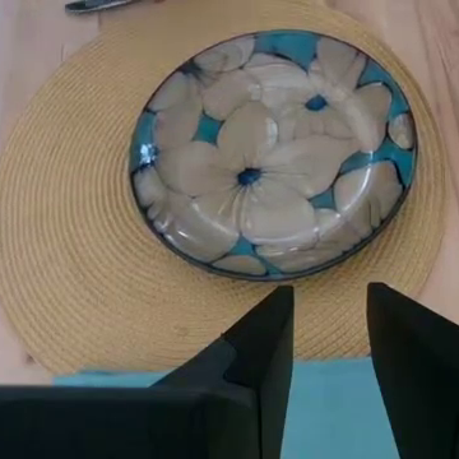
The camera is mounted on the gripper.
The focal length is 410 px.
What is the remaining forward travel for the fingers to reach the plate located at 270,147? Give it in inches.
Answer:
9.1 in
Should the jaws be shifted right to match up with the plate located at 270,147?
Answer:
No
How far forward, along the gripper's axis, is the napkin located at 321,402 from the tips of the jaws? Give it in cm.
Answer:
10.3 cm
